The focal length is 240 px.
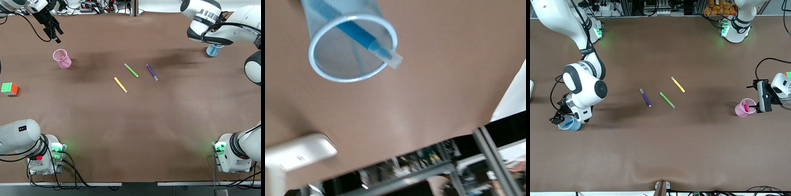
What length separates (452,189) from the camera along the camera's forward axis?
14.2cm

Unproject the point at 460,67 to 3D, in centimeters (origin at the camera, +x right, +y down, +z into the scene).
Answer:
(13.5, -6.3, 50.6)

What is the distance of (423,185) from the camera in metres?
1.385

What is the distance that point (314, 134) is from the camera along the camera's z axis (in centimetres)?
54.2

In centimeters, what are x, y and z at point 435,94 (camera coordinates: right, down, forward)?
(9.4, -0.8, 56.8)

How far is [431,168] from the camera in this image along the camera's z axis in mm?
1426

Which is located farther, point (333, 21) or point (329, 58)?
point (329, 58)

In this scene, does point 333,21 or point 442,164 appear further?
point 442,164

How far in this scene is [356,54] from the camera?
286mm

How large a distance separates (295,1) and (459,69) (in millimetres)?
345

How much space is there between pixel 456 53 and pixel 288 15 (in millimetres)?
300

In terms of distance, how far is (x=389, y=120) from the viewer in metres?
0.606

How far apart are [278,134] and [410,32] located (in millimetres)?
346

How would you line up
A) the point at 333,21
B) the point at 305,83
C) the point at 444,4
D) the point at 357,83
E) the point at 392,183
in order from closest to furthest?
1. the point at 333,21
2. the point at 444,4
3. the point at 305,83
4. the point at 357,83
5. the point at 392,183

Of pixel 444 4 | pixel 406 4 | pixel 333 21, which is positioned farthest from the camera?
pixel 444 4

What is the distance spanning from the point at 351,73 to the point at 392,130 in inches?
16.17

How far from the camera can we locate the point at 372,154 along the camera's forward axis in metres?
0.768

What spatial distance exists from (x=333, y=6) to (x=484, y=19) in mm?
286

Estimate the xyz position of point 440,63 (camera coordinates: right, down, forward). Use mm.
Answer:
(87, -66, 472)

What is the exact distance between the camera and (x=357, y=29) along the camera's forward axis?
0.820 ft

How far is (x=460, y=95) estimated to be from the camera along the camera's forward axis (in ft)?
2.009

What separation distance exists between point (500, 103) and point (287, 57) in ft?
2.100
